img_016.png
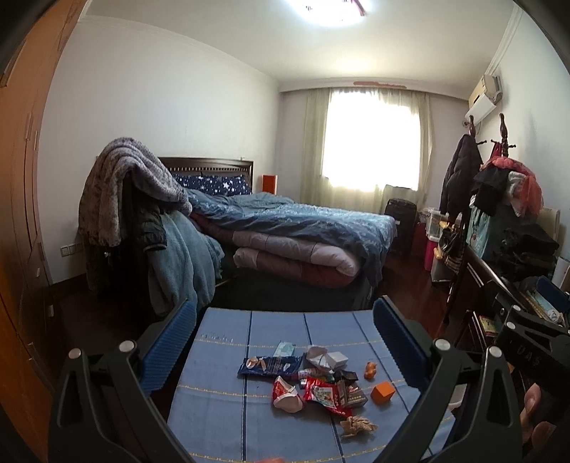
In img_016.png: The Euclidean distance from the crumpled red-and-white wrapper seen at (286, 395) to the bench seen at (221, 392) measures 14.1 centimeters.
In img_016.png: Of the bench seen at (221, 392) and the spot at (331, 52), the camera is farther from the spot at (331, 52).
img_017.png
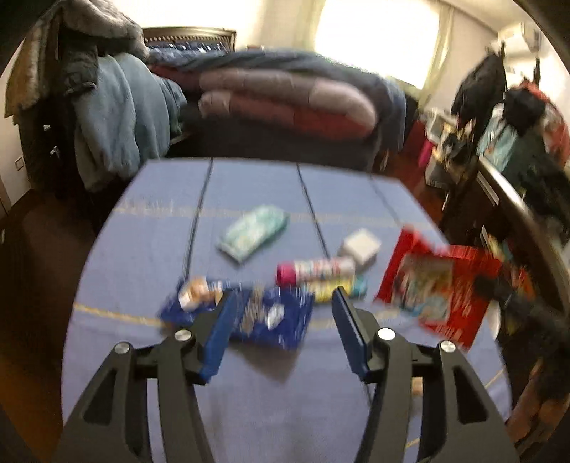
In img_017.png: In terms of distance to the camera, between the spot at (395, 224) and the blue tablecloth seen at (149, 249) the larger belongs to the spot at (395, 224).
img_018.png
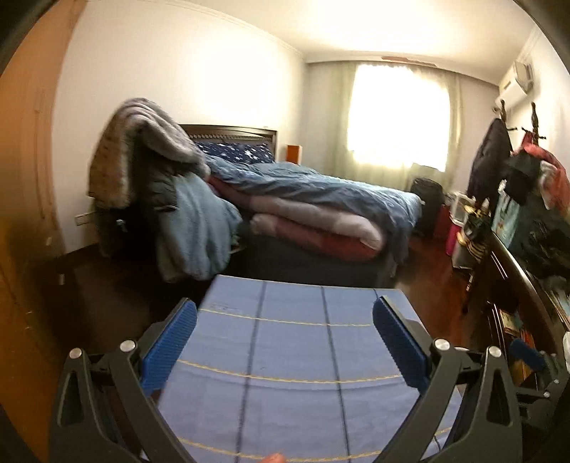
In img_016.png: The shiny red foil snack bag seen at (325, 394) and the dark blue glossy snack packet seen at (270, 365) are 14.3 centimeters apart.
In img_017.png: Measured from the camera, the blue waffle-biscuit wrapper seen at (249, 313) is 16.8 centimeters away.
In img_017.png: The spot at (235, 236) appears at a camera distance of 24.9 centimeters.
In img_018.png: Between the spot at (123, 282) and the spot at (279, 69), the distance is 329.6 centimeters.
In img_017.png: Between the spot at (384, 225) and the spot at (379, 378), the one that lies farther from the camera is the spot at (384, 225).
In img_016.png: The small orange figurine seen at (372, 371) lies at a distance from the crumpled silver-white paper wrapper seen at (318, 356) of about 13.5 centimeters.
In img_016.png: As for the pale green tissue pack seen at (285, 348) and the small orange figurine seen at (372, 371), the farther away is the pale green tissue pack.
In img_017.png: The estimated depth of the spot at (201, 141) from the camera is 68.4 centimeters.
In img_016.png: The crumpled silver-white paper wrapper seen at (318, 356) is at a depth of 43.0 centimeters.
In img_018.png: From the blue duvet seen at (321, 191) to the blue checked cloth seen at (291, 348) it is 57.2 centimeters.
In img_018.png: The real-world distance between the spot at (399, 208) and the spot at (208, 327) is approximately 68.7 centimeters.
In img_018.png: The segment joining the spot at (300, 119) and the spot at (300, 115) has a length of 7.1 centimeters.
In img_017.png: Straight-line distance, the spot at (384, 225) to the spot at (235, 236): 24.1 centimeters.
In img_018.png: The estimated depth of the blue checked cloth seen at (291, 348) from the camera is 40.8 centimeters.
